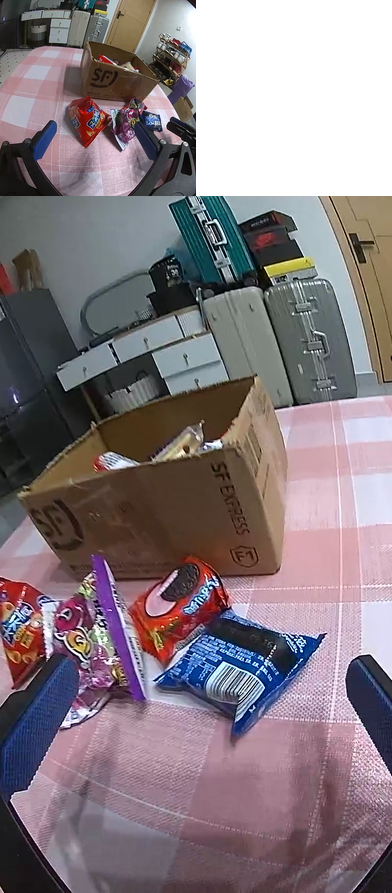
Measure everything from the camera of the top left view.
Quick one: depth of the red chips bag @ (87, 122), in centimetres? 16.8 cm or so.
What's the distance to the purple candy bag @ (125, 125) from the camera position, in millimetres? It's roughly 187 mm from the lens.
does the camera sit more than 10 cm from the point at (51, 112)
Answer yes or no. Yes.
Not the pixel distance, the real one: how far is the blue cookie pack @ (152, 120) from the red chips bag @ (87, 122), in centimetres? Roughly 19.0 cm.
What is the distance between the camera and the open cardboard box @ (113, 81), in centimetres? The depth is 22.3 cm.
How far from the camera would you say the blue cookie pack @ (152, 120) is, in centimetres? 23.0 cm, roughly.
